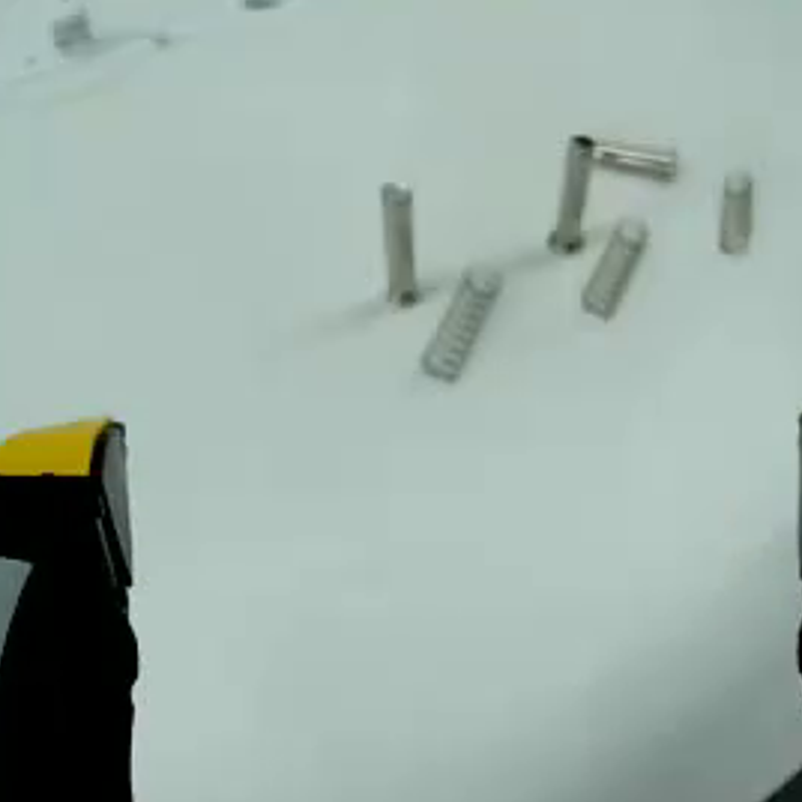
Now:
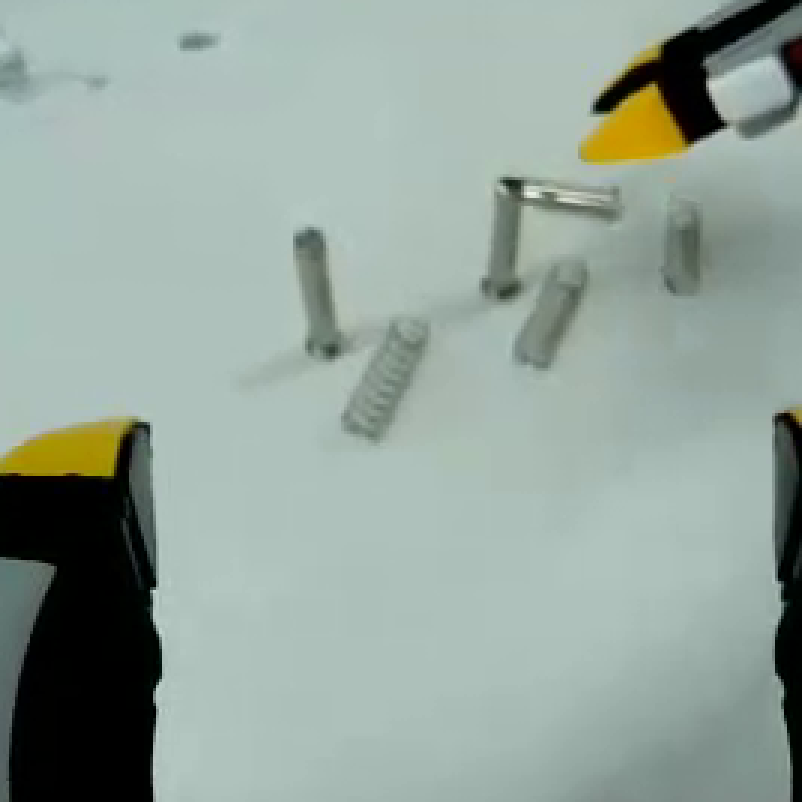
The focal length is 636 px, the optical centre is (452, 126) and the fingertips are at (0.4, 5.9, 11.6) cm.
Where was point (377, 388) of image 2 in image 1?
[453, 333]
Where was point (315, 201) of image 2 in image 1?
[386, 158]
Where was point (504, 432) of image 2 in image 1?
[570, 379]
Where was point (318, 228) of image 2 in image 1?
[397, 184]
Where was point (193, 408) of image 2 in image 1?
[269, 356]
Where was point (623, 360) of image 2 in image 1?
[683, 314]
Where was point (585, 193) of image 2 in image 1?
[644, 154]
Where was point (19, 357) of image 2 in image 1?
[91, 311]
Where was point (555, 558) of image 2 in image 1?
[617, 498]
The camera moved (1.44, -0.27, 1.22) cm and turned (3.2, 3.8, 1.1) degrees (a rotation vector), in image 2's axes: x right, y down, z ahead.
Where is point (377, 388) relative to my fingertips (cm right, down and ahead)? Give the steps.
Match in image 1: (453, 333)
Lens distortion: too large to triangulate
Depth ≈ 22.5 cm
Right of the camera ≈ -2.9 cm
Down from the camera ≈ 9.9 cm
From the fingertips = (right, down, depth) - fingertips = (-2.9, 9.9, 22.5) - (0.4, 5.9, 11.6) = (-3.3, 4.0, 10.9) cm
Between the fingers? no
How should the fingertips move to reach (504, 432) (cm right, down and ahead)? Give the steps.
Match in image 1: (570, 379)
Lens distortion: too large to triangulate
Depth ≈ 21.2 cm
Right of the camera ≈ 1.9 cm
Down from the camera ≈ 11.2 cm
From the fingertips = (right, down, depth) - fingertips = (1.9, 11.2, 21.2) - (0.4, 5.9, 11.6) = (1.5, 5.3, 9.6) cm
Between the fingers? no
